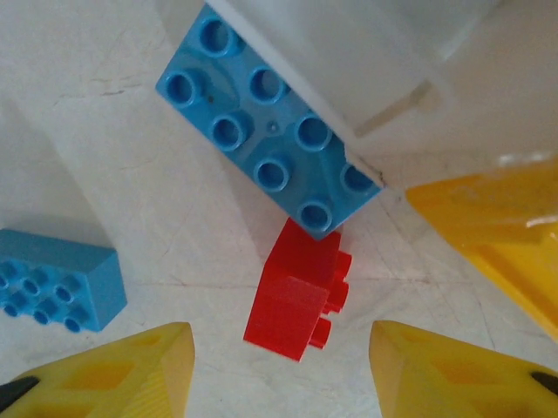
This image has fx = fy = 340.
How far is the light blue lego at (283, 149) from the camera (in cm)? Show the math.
Physical size ≈ 6.2 cm
Edges: (180, 44), (350, 216)
Apparent size = √((350 − 180)² + (216 − 44)²) = 242 px
Depth = focal length × physical size ÷ apparent size = 340 × 6.2 ÷ 242 = 8.7 cm
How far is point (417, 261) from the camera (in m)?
0.12
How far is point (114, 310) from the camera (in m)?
0.15
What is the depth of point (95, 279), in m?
0.14
